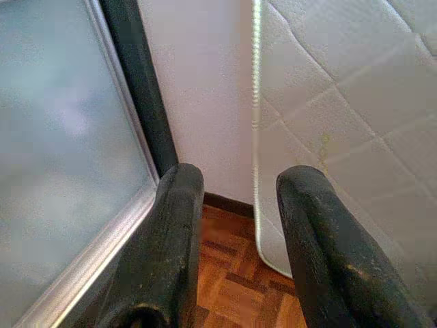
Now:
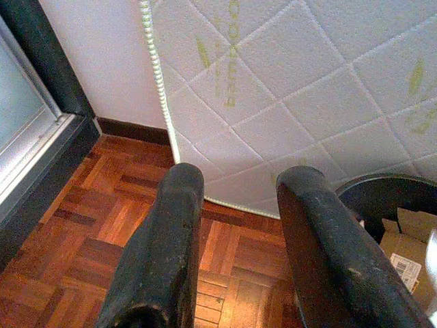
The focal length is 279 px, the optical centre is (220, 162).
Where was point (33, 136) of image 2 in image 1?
[139, 201]
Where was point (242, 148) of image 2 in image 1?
hidden
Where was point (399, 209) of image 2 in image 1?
out of view
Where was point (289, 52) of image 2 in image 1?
[371, 170]
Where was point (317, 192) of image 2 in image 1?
on the gripper
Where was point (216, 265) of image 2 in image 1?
out of view
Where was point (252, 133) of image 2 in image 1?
hidden
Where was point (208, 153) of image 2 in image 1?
hidden
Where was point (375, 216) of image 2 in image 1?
out of view
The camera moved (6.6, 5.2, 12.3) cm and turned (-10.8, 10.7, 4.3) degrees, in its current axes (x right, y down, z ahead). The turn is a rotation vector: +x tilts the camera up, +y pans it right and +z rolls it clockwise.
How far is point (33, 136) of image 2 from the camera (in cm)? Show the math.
Match in image 1: (139, 201)
Lens distortion: small
With the camera's turn undone = (139, 201) rotated by (10.8, -10.7, -4.3) degrees = (81, 157)
Disparity in x = 81 - 33 = 48 px
Pixels from centre = 81 - 220 = -139 px
Depth = (focal length · move right - pixels from centre · move ahead) / disparity = (279 · 6.6 - (-139) · 12.3) / 48 = (1841.4 - (-1709.7)) / 48 = 3551.1 / 48 = 74.0 cm
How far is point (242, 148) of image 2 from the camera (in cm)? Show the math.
Match in image 1: hidden, so can't triangulate
Depth by eye ≈ 53.5 cm
